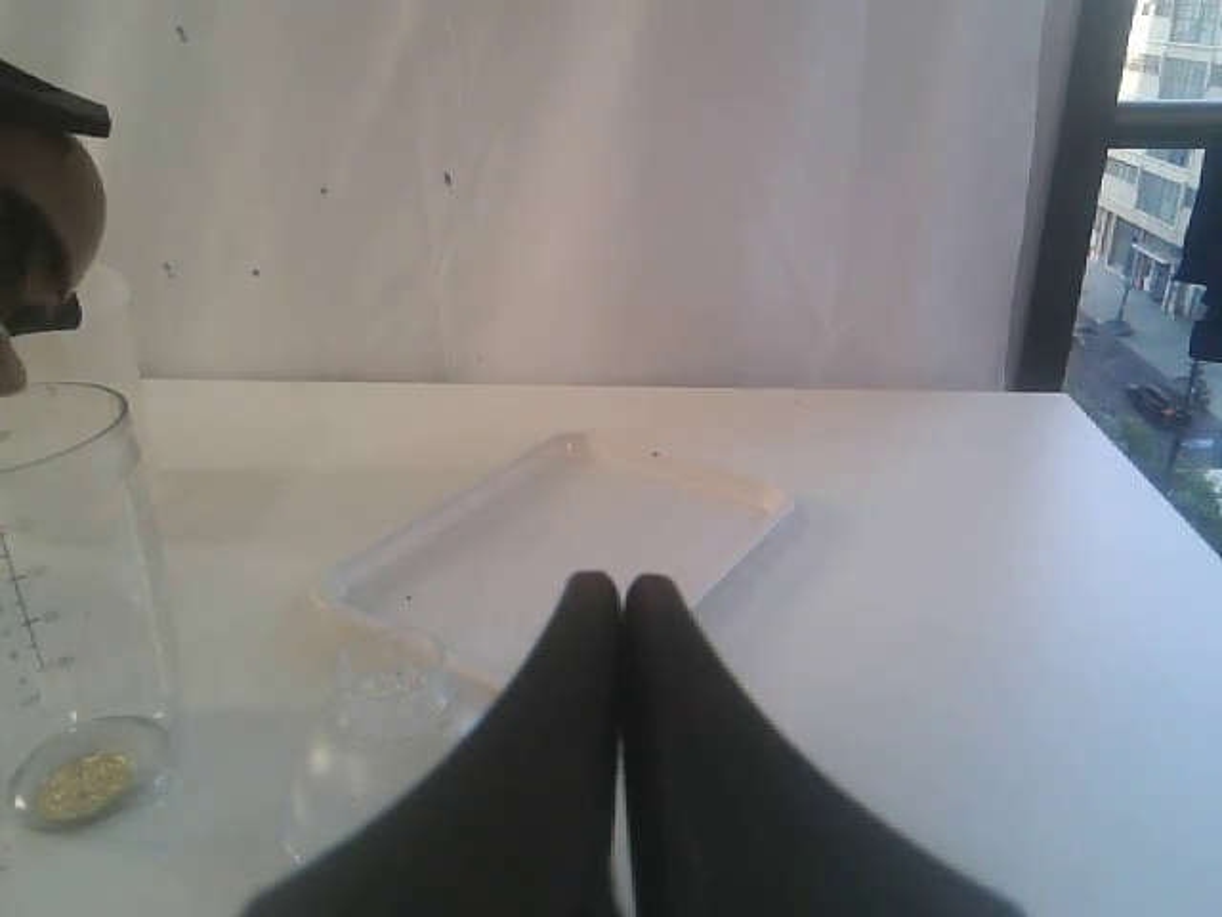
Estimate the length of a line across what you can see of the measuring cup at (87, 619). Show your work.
Real size: about 16.4 cm
Edges: (87, 386), (87, 822)
Size in the image = 822 - 386 = 436 px
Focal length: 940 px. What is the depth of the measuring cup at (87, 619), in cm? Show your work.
Depth = focal length * real size / size in the image = 940 * 16.4 / 436 = 35.4 cm
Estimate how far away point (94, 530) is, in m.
0.33
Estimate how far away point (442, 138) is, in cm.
69.1
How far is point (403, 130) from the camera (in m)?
0.69
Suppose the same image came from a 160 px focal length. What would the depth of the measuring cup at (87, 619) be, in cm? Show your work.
Depth = focal length * real size / size in the image = 160 * 16.4 / 436 = 6.0 cm
